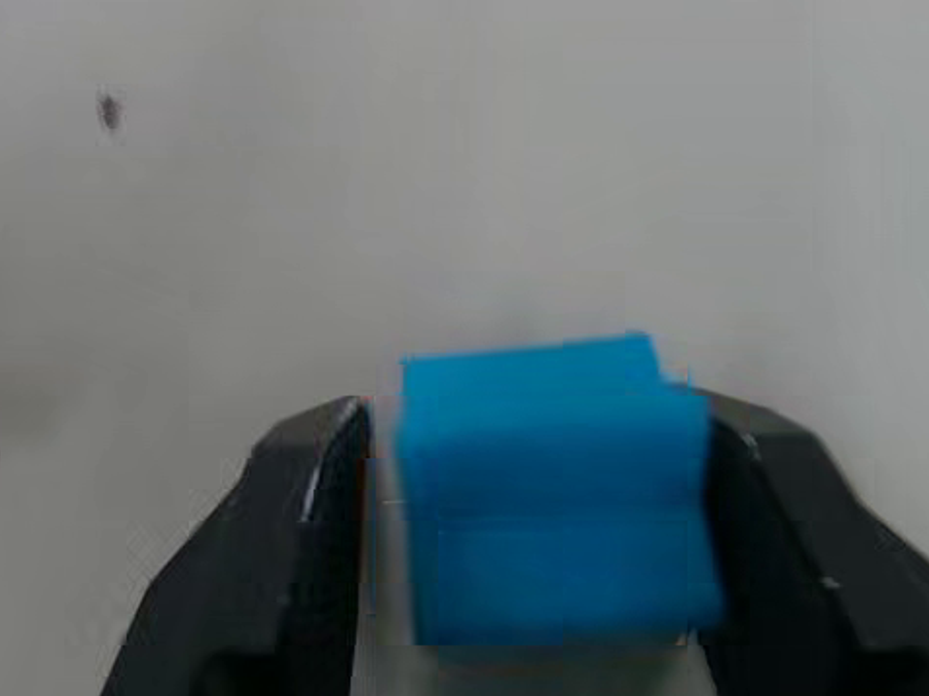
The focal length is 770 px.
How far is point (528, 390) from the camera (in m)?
0.08
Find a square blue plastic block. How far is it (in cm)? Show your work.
Pixel: (552, 486)
Edge pixels: (404, 504), (703, 480)
Size in pixels = sqrt((703 - 404)**2 + (504 - 480)**2) = 300 px
Actual size ~ 3.2 cm
Depth = focal length * actual size / size in pixels = 770 * 3.2 / 300 = 8.2 cm
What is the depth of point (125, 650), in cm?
6.4
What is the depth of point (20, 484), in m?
0.11
